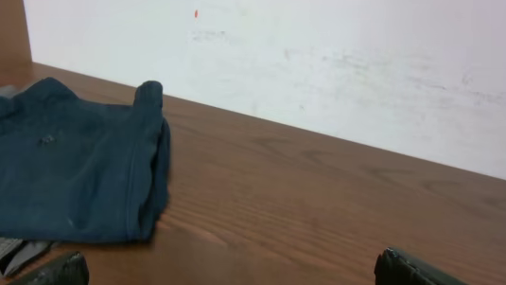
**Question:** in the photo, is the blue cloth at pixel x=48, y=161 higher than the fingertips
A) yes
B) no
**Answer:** A) yes

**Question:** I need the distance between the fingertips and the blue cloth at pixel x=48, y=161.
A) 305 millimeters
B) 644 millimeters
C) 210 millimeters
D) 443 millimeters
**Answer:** A) 305 millimeters

